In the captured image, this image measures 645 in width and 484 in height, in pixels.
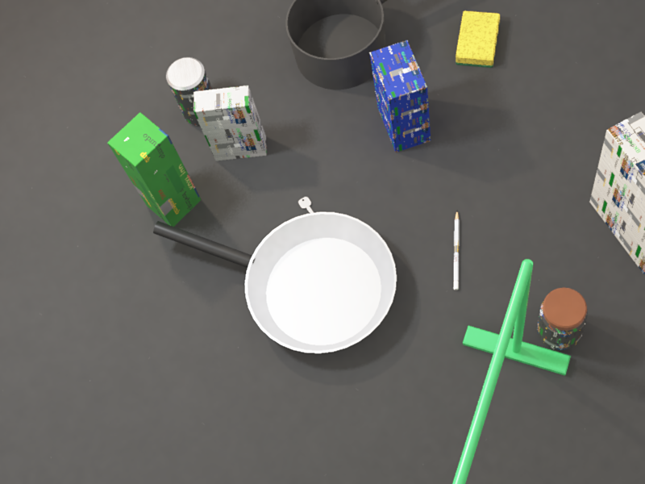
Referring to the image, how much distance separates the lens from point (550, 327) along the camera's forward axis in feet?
4.87

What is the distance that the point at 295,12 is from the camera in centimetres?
179.6

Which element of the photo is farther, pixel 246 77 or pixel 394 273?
pixel 246 77

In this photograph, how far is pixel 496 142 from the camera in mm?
1716

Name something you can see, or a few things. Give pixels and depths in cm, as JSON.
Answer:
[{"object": "box", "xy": [230, 123], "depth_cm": 166.3}]

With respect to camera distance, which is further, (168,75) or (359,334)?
(168,75)

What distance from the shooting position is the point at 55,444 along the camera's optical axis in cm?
159.1

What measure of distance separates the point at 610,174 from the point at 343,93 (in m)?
0.51

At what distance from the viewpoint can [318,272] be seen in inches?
65.07

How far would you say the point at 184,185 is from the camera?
1.67 meters

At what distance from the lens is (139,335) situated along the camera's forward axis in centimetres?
165.1

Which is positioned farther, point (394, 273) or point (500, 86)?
point (500, 86)

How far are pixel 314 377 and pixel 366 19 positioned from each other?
679 millimetres

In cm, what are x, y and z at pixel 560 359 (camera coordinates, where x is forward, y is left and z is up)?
(153.2, -35.9, -17.7)

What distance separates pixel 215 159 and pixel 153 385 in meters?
0.41

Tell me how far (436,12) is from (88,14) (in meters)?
0.66

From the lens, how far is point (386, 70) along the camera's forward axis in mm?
1607

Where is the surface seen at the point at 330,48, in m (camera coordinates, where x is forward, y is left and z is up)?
(1.836, -0.014, 0.349)
